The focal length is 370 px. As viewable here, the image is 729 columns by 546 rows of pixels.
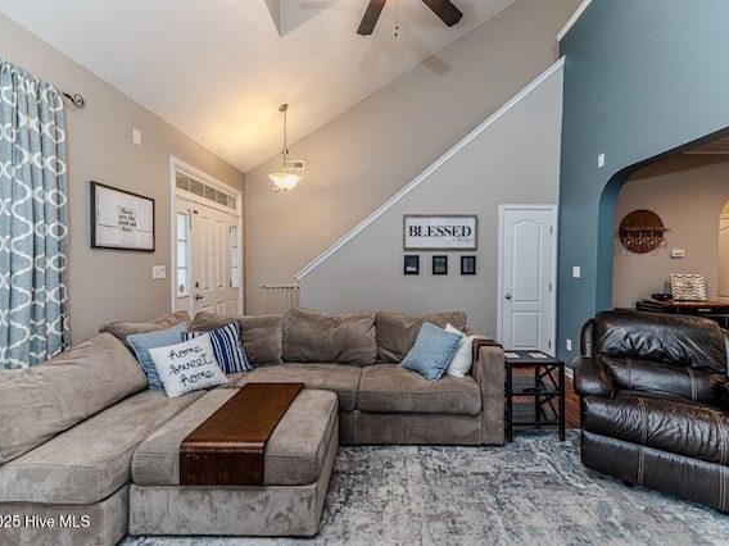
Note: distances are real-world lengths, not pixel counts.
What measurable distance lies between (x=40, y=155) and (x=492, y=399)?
134 inches

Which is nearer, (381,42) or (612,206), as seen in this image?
(612,206)

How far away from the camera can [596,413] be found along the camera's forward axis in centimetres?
210

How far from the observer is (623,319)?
2.63 meters

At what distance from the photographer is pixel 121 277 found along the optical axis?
3.24 meters

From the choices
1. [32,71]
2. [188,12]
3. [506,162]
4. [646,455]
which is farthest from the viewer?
[506,162]

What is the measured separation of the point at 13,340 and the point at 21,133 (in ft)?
4.09

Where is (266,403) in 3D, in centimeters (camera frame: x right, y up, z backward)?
(-60, -80, -229)

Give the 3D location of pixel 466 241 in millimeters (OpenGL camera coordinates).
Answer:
(1306, 401, -4595)

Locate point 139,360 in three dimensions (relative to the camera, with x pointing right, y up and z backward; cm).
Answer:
(-158, -62, -265)

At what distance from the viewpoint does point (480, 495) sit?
2053mm

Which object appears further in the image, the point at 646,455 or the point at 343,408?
the point at 343,408

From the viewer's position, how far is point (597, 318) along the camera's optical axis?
2.76 m

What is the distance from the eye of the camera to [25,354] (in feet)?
7.57

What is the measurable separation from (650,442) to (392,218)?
3.36 metres

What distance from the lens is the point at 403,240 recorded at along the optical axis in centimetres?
462

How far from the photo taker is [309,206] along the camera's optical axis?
239 inches

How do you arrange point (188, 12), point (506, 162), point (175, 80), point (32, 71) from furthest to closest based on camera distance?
1. point (506, 162)
2. point (175, 80)
3. point (188, 12)
4. point (32, 71)

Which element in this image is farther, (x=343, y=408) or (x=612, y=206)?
(x=612, y=206)

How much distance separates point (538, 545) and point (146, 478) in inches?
73.6

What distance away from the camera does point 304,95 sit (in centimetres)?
491

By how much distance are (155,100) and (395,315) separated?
9.97 feet

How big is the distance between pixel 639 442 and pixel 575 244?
2633 millimetres
